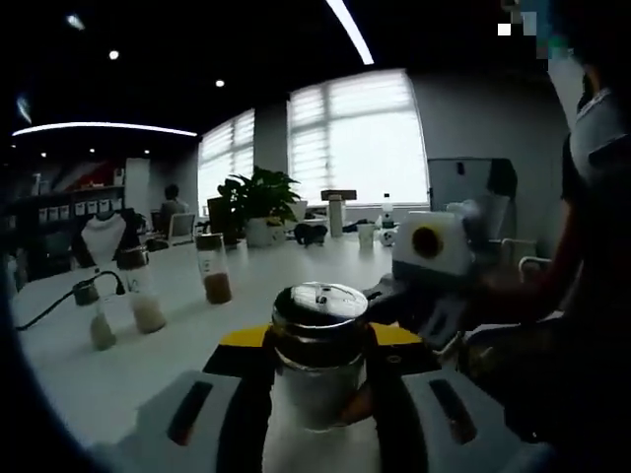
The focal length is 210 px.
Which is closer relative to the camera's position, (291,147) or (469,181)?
(469,181)

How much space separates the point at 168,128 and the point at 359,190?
11.232 ft

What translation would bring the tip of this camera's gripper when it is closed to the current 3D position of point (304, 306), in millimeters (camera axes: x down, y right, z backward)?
(-20, -5, 39)

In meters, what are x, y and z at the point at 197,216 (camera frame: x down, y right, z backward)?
(-0.391, -2.586, -3.735)

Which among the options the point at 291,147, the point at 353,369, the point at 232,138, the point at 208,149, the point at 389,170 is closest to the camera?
the point at 353,369

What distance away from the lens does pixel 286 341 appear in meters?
0.08

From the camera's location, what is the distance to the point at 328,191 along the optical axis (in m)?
1.82

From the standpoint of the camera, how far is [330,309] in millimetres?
82

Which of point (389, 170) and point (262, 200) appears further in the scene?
point (389, 170)

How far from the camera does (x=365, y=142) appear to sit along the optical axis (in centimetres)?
219.0

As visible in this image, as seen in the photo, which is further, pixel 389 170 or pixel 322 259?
pixel 389 170

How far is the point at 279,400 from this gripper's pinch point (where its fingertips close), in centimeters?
9.7

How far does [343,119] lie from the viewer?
2253 mm

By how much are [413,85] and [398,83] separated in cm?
20.9

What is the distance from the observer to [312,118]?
2433mm

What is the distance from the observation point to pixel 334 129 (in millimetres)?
2321

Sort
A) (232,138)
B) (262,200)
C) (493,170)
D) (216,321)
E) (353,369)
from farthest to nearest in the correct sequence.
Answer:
1. (232,138)
2. (493,170)
3. (262,200)
4. (216,321)
5. (353,369)

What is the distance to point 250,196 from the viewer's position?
0.86 metres

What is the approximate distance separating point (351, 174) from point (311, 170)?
21.36 inches

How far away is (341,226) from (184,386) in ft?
3.52

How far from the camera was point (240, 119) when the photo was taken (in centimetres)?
299.1

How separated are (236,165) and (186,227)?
143.8 cm

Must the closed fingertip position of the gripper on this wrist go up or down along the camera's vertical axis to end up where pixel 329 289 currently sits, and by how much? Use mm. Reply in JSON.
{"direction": "up", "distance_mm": 24}

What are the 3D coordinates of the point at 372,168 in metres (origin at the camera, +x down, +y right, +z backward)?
(-0.754, 0.558, -2.201)

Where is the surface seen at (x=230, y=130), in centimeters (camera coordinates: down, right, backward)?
(-187.6, -165.4, -311.8)

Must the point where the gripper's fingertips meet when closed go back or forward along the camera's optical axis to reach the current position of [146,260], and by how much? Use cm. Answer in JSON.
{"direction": "forward", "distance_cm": 8.7}

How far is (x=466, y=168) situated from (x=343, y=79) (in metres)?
1.89
